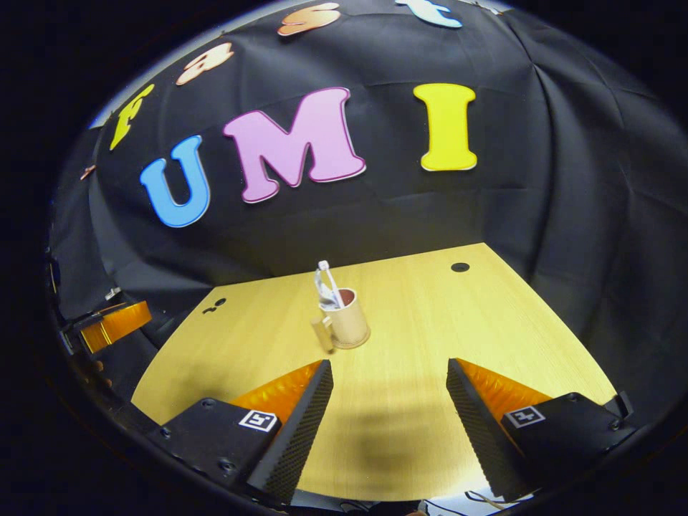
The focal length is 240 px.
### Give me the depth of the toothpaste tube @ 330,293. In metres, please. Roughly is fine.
Approximately 0.43 m.

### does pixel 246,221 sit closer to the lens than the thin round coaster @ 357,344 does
No.

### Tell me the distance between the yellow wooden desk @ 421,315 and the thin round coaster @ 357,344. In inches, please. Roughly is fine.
Approximately 6 in.

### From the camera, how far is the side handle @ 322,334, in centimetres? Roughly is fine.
Approximately 41 cm.

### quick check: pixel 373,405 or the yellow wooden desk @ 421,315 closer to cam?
Pixel 373,405.

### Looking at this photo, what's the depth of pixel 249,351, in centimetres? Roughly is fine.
Approximately 49 cm.

